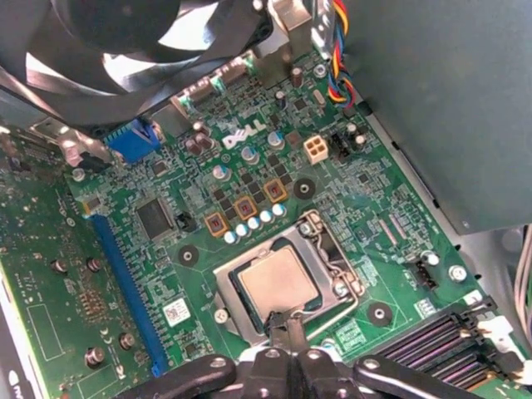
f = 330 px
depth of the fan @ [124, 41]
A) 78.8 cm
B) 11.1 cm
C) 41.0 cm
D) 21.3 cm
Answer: B
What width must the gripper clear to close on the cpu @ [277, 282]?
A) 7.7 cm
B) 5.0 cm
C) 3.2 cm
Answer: C
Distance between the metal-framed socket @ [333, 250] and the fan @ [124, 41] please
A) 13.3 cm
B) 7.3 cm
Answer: A
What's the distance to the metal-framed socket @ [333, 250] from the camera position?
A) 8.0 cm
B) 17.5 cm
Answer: B
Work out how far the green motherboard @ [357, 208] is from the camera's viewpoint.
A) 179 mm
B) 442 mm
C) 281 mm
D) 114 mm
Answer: A
